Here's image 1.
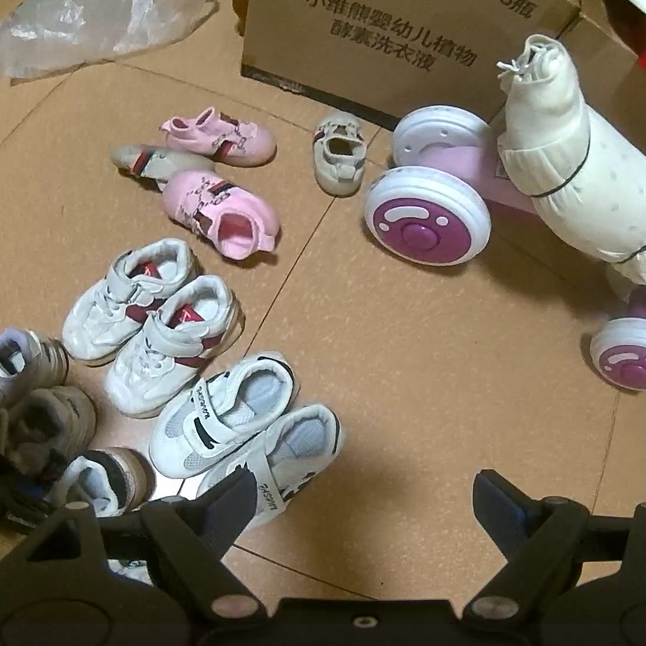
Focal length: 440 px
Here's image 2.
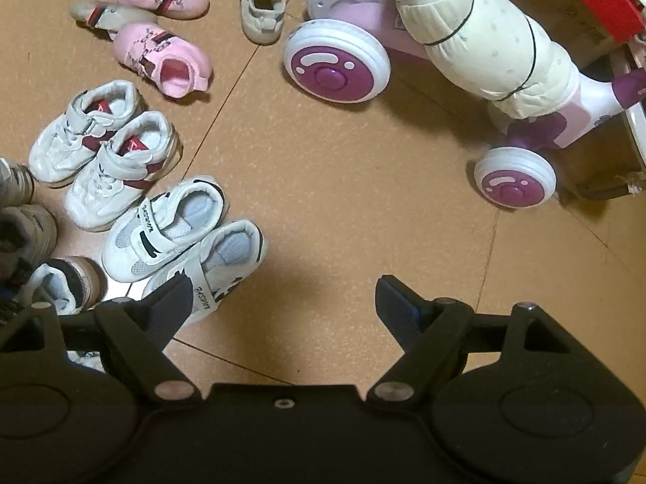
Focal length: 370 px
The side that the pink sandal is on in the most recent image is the left.
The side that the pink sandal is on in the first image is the left.
